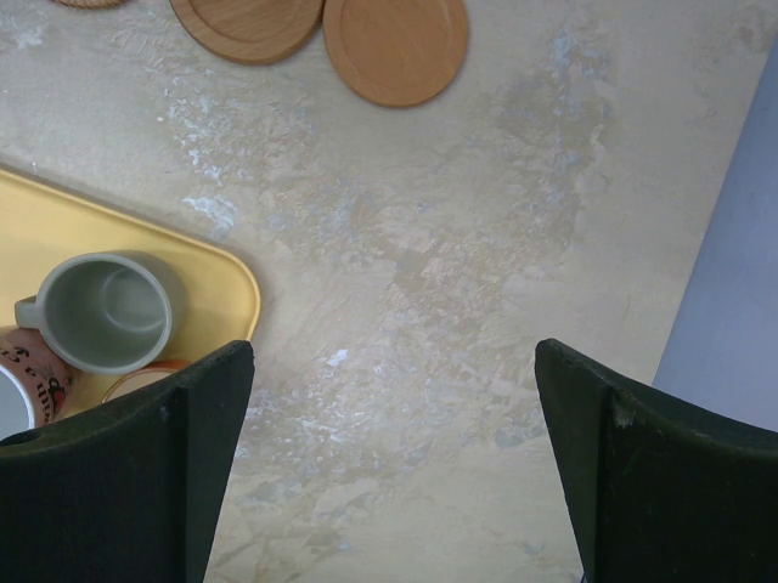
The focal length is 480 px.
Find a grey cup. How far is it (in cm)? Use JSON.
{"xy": [106, 310], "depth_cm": 29.0}
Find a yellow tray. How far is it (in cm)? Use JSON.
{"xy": [50, 225], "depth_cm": 28.4}
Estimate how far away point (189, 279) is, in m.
0.303
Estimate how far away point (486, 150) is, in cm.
32.1
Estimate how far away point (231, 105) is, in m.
0.290
